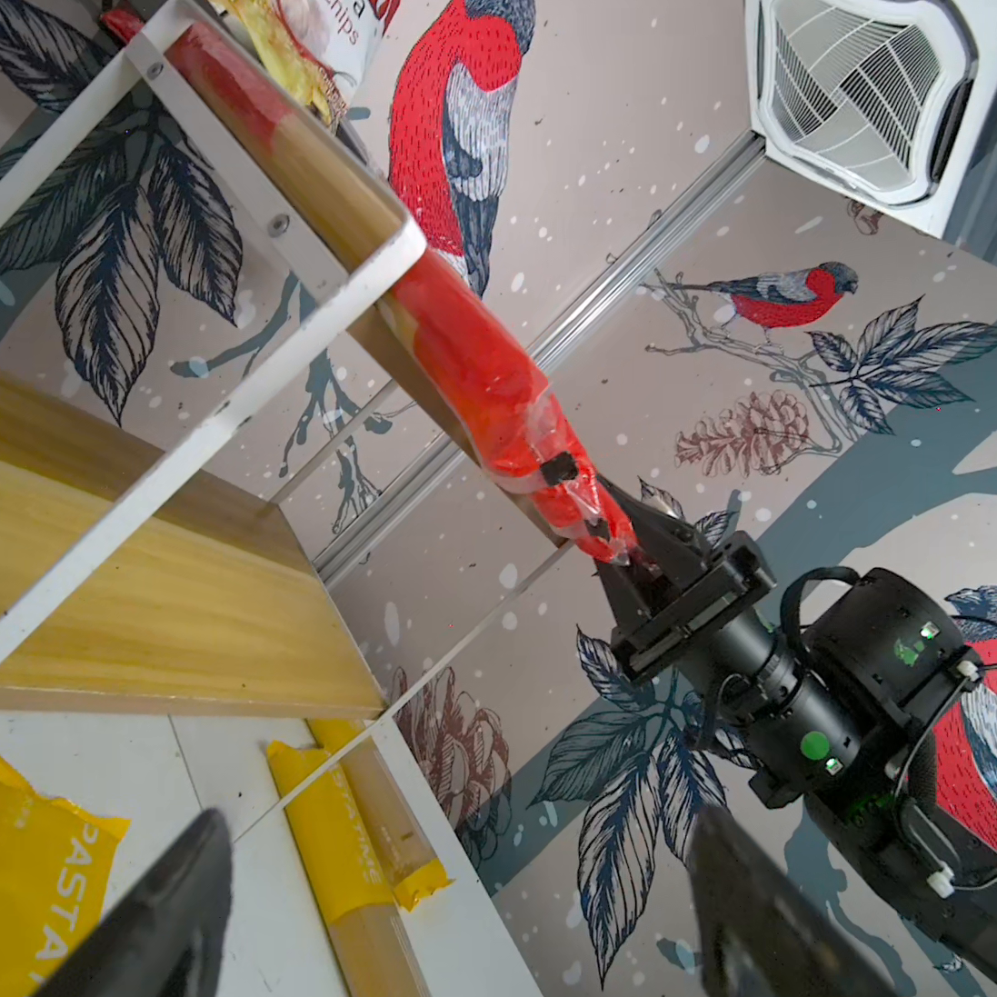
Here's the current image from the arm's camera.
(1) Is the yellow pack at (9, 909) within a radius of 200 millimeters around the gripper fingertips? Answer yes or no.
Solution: no
